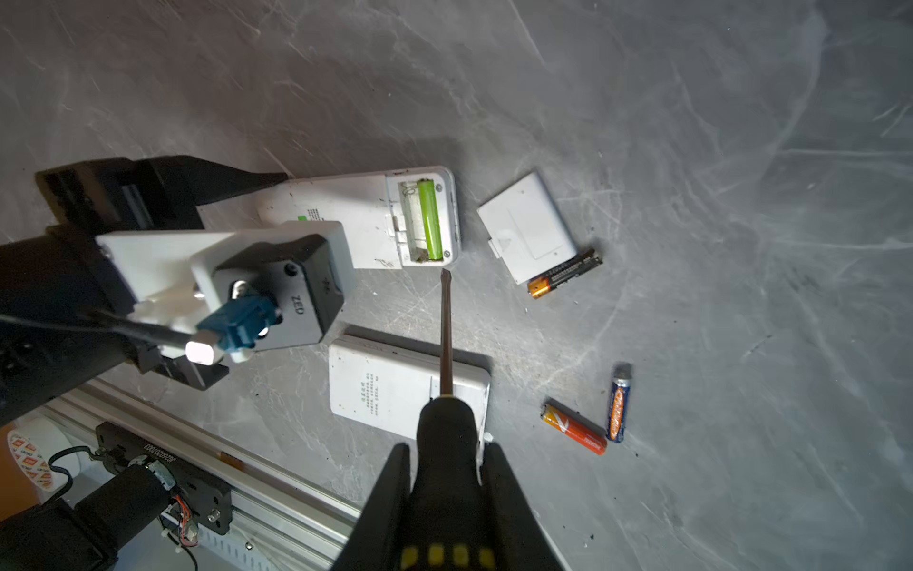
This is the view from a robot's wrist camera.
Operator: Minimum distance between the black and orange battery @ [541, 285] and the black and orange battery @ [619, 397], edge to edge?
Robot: about 2.4 inches
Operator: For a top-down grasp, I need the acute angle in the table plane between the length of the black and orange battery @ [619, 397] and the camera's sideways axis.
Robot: about 88 deg
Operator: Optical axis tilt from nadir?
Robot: about 23 deg
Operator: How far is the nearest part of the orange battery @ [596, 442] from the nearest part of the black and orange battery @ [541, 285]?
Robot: about 2.8 inches
